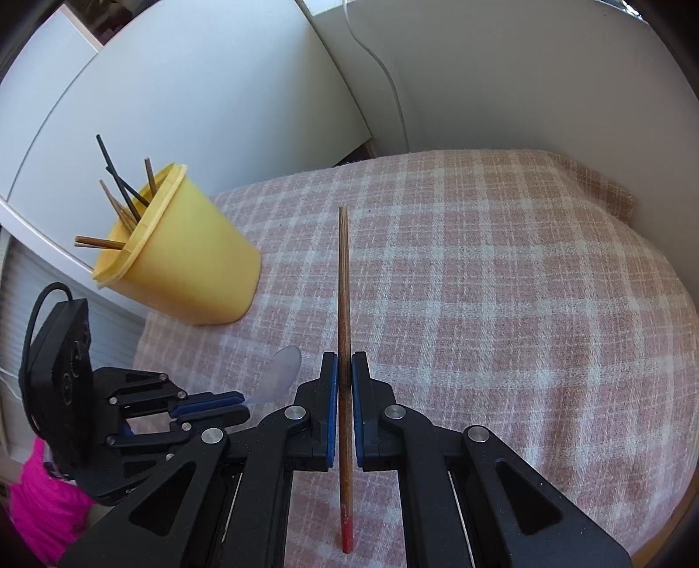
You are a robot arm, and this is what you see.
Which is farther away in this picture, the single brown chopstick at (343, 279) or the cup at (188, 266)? The cup, I'd say.
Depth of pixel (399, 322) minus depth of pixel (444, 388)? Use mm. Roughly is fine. Pixel (399, 322) sits 32 mm further back.
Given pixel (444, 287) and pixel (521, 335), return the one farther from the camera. Pixel (444, 287), by depth.
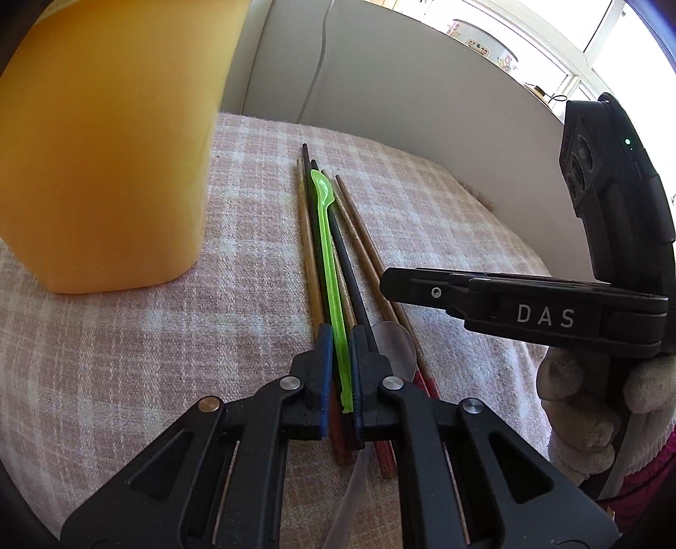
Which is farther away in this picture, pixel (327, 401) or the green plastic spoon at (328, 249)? The green plastic spoon at (328, 249), I'd say.
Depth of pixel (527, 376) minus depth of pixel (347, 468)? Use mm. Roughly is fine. Pixel (527, 376) sits 80 mm further back.
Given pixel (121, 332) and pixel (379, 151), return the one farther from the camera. Pixel (379, 151), by depth.
